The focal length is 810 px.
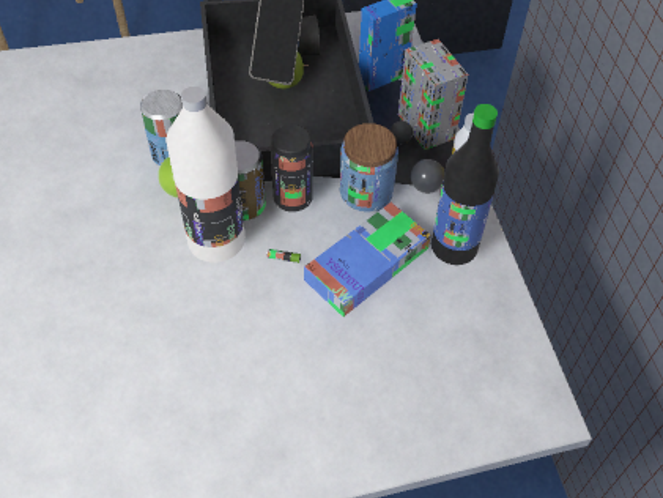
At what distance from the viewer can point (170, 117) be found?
4.166 ft

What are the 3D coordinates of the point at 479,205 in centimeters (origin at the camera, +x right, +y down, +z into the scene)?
(21.1, -6.1, 114.1)

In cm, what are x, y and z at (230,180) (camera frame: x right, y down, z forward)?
(-13.8, -9.5, 113.1)

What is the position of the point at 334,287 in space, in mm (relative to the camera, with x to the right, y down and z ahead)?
(6, 56, 1190)

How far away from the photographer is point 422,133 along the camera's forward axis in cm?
137.8

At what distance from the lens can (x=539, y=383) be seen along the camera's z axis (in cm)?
114.8

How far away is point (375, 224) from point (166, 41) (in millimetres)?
592

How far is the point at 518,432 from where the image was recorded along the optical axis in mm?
1107

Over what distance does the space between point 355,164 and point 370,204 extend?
0.088 m

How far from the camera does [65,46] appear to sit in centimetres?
152.9

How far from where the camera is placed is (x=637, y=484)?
5.292 feet

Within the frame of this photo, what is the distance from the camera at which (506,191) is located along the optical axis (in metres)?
2.040

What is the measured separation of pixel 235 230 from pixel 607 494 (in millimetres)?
1079

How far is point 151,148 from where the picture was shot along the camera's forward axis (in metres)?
1.337

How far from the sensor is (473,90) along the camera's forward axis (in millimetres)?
2814

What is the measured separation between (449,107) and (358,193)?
22.1cm
